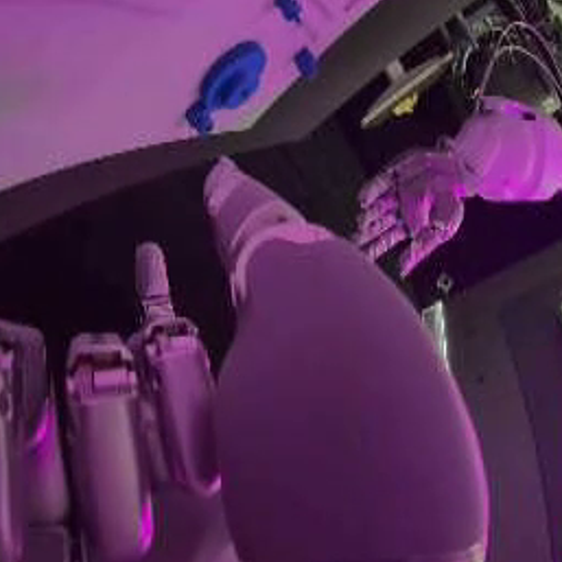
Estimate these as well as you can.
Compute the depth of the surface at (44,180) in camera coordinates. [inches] ~6.7 inches.
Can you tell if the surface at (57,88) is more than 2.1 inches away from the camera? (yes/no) Yes.
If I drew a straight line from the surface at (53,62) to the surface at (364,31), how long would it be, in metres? ~0.372 metres.
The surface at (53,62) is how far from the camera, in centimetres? ~9.5 centimetres.
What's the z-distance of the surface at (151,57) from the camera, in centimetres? ~14.8 centimetres.
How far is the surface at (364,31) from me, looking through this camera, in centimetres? ~33.8 centimetres.
